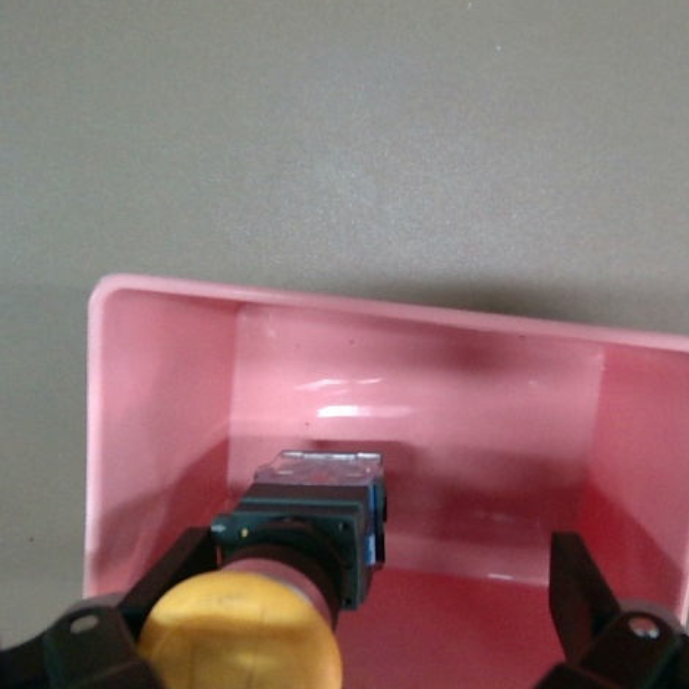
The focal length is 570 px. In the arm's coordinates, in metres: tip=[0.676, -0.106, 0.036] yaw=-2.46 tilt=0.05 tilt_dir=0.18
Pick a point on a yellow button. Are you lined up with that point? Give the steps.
Yellow button: at (247, 639)
Spot straight below the gripper: (388, 545)
Gap right in the picture ≈ -0.020 m
Gap up in the picture ≈ 0.011 m (as if seen from straight overhead; perspective puts the point's pixel below the landing spot)
Picture right, in the arm's axes = (cos(yaw), sin(yaw)) = (cos(-2.46), sin(-2.46)) = (-0.777, -0.630)
Picture up, in the arm's axes = (-sin(yaw), cos(yaw)) = (0.630, -0.777)
Move = gap right · picture right + gap up · picture up = -0.020 · (-0.777, -0.630) + 0.011 · (0.630, -0.777) = (0.022, 0.004) m
Target = tip + move = (0.676, -0.106) + (0.022, 0.004) = (0.698, -0.102) m
Distance to move = √(0.022² + 0.004²) = 0.022 m
Lined up (within 0.02 m)? 0.022 ≥ 0.02, so no
